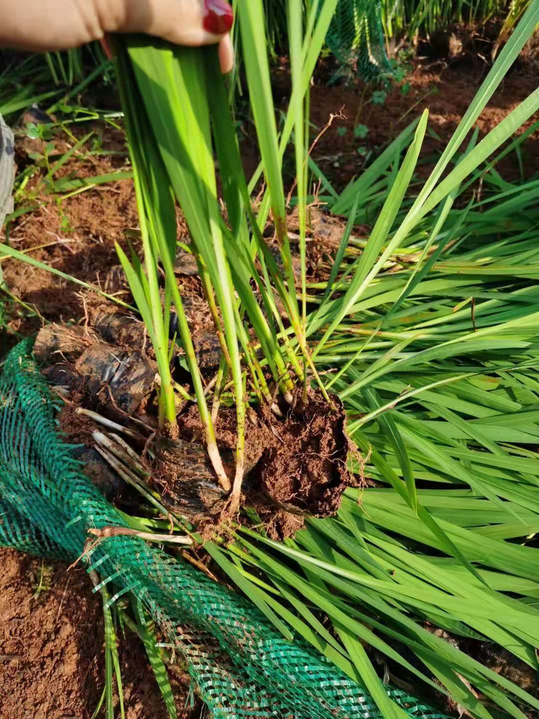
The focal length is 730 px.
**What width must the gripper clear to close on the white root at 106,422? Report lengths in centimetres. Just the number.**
0.6

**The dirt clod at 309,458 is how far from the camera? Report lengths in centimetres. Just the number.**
49.4

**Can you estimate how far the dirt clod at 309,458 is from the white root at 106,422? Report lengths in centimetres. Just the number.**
16.4

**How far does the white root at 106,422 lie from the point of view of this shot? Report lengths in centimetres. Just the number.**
55.7

